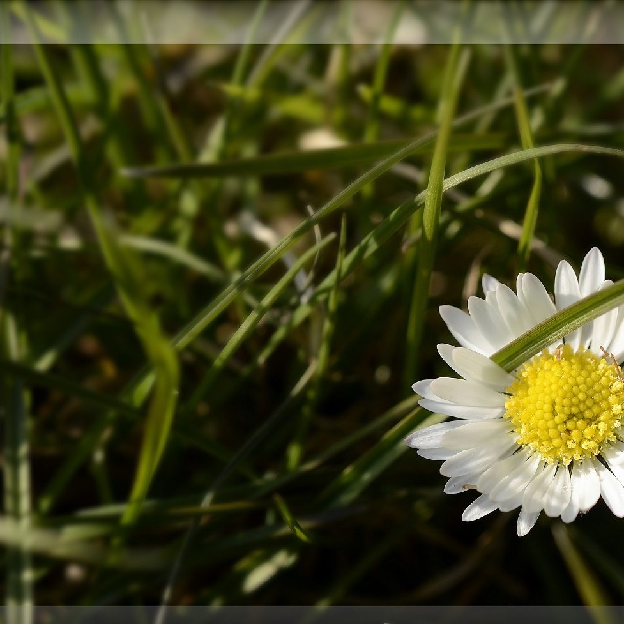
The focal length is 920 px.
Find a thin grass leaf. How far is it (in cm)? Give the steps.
Location: (311, 158)
Edge pixels: (127, 175), (506, 138)
Apparent span = √((506 - 127)² + (175 - 138)²) = 381 px
True span ≈ 3.0 cm
Depth = focal length × true span / apparent span = 920 × 3.0 / 381 = 7.2 cm
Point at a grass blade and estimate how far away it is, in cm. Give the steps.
Location: (433, 209)
Edge pixels: (405, 382), (455, 36)
Apparent span = √((455 - 405)² + (382 - 36)²) = 350 px
True span ≈ 2.6 cm
Depth = focal length × true span / apparent span = 920 × 2.6 / 350 = 6.8 cm
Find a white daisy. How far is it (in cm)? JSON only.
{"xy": [563, 402], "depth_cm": 6.6}
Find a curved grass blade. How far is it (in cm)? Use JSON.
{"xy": [598, 308], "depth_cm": 6.2}
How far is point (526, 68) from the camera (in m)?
0.09
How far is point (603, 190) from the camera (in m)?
0.10
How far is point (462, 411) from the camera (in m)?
0.07
